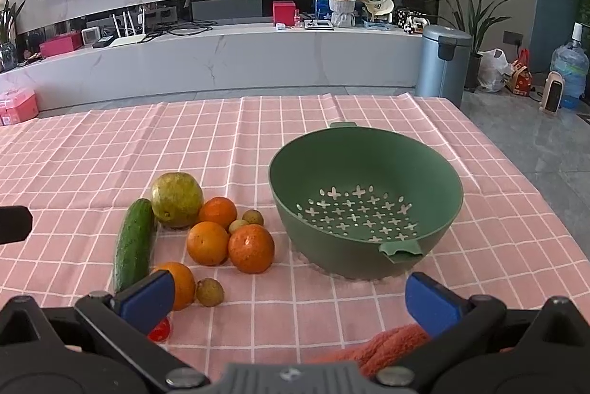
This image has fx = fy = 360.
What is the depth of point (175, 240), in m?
0.392
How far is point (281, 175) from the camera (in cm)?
38.5
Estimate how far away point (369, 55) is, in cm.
176.1
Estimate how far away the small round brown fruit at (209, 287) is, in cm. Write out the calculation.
True span ≈ 2.8 cm
Opposite edges: (209, 277), (209, 307)
Span in the image = 307 - 277 = 30 px
Distance = focal length · true span / span in the image = 360 · 2.8 / 30 = 33.6 cm
